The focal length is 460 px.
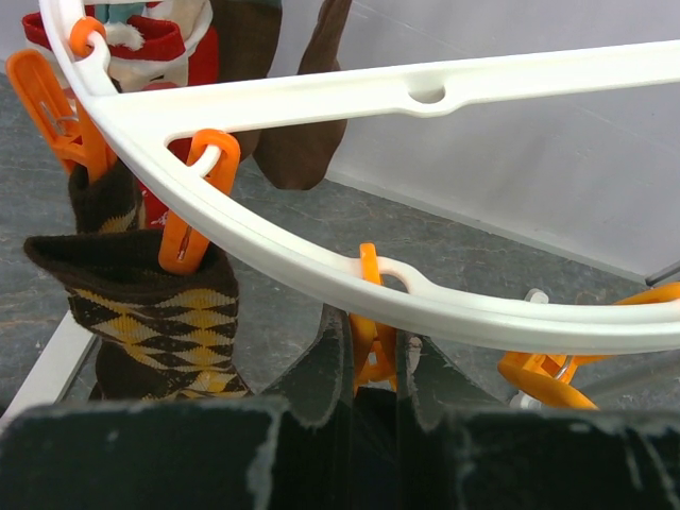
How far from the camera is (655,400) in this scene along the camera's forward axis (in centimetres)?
67.1

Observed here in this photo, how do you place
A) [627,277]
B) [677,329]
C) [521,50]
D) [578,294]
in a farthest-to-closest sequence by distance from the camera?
[627,277] → [578,294] → [521,50] → [677,329]

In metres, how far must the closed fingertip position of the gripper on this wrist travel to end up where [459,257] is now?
0.552

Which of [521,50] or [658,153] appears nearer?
[521,50]

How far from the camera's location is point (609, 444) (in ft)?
0.097

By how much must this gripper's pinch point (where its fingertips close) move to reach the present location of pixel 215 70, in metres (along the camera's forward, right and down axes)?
(0.207, -0.106, -0.158)

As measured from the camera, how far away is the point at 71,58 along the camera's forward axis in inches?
4.89

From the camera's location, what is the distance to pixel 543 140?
0.593m

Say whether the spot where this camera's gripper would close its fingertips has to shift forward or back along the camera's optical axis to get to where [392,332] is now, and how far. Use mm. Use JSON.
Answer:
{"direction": "back", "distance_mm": 36}

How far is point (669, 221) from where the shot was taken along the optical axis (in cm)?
68.9

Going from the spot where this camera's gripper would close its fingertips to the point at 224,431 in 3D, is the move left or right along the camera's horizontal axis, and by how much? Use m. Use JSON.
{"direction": "left", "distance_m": 0.021}

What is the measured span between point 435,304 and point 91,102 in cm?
9.5

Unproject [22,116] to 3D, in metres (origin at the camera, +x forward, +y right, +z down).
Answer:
(0.560, -0.361, -0.159)

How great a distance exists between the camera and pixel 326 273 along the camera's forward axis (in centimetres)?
9.8

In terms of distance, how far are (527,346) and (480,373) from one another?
528 millimetres

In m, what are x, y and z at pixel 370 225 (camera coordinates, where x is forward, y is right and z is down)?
(0.648, 0.044, -0.041)

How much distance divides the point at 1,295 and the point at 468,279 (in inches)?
21.35

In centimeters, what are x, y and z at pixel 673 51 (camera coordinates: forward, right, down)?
(13.7, 10.7, -6.6)

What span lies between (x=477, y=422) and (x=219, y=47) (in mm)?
375

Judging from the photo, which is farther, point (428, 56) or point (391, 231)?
point (391, 231)

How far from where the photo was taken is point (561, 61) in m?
0.133

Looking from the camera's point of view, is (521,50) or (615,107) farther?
(615,107)

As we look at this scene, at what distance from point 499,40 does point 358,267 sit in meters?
0.490

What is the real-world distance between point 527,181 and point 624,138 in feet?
0.451

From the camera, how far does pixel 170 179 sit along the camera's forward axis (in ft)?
0.349

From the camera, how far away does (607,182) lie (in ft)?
2.092

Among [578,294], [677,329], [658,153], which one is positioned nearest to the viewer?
[677,329]
